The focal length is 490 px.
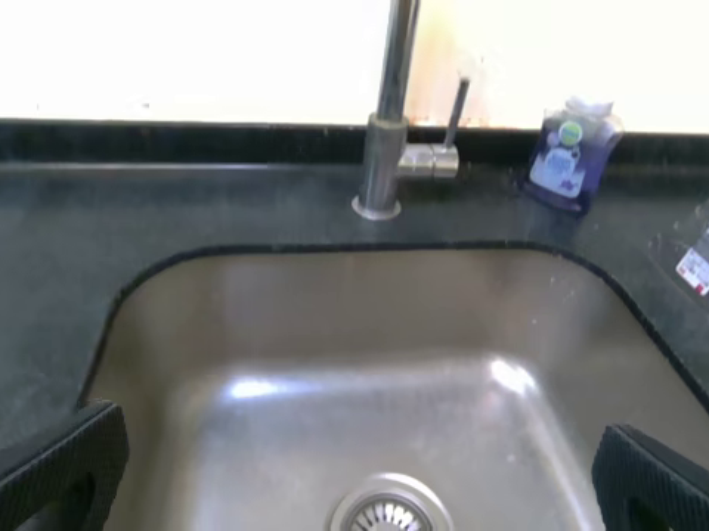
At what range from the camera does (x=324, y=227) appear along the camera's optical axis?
0.45m

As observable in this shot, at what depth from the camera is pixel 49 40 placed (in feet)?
1.41

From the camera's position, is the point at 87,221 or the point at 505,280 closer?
the point at 87,221

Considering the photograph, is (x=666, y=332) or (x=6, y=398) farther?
(x=666, y=332)

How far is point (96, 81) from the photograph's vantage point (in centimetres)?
45.7

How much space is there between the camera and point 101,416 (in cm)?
8.9

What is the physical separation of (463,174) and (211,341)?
33.9cm

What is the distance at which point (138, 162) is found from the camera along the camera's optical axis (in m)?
0.50

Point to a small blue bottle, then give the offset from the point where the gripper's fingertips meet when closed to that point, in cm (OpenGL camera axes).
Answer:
[570,152], offset (22.6, 15.4, -40.8)

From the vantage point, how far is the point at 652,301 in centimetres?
42.3

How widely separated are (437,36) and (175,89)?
10.55 inches

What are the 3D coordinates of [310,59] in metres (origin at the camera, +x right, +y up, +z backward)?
(-0.042, 0.202, -0.476)

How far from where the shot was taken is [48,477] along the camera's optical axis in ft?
0.24

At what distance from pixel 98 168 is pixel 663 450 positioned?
53.2cm

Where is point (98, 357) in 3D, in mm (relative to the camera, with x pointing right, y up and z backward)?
(-170, -62, -322)

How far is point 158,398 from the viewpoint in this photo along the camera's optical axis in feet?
1.26

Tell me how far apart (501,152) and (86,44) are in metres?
0.44
